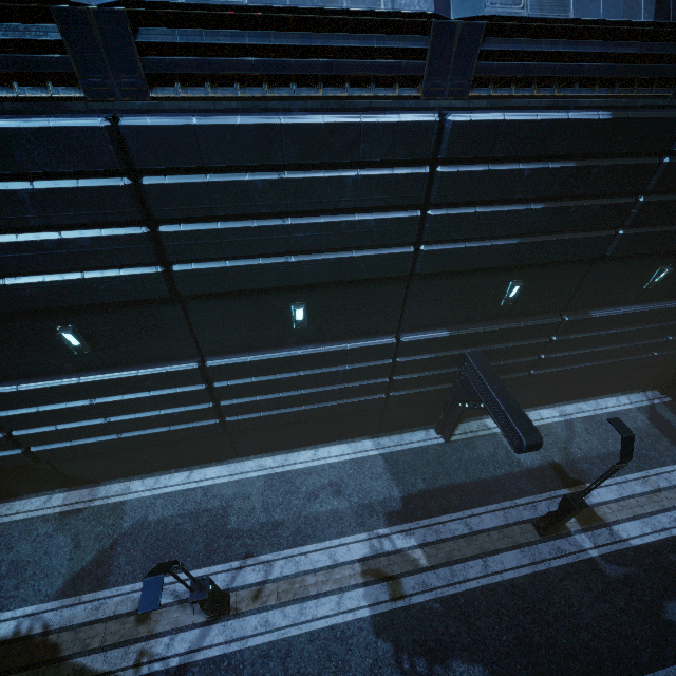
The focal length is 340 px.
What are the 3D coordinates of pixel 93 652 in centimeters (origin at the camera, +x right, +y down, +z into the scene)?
(-693, 891, 959)

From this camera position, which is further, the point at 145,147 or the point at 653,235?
the point at 653,235

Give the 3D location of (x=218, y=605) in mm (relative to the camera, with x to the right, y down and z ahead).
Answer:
(-3372, 7532, 9508)

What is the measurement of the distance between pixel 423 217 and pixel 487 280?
126 inches

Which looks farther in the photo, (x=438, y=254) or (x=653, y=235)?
(x=653, y=235)

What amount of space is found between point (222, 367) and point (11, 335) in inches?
193

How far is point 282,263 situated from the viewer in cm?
804

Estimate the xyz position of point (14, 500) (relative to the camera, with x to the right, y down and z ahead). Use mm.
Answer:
(-11965, 5992, 12492)

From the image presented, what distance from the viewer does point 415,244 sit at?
348 inches

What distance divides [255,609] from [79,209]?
1171cm

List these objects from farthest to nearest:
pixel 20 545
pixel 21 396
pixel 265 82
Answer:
pixel 20 545 > pixel 21 396 > pixel 265 82

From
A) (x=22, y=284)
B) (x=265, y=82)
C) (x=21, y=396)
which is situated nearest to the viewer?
(x=265, y=82)

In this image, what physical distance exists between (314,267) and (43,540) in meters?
13.2

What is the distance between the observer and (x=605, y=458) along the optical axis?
46.9 feet

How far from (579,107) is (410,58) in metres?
4.04

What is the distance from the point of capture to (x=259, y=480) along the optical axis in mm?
13266

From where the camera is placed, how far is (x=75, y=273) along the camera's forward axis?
7.28 metres

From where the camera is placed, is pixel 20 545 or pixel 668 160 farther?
pixel 20 545

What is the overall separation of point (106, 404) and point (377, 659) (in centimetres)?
1074

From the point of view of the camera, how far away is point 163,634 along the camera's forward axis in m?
9.90

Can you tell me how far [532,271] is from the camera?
10148 millimetres

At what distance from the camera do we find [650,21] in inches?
263

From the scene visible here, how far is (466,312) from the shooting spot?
10.7 meters
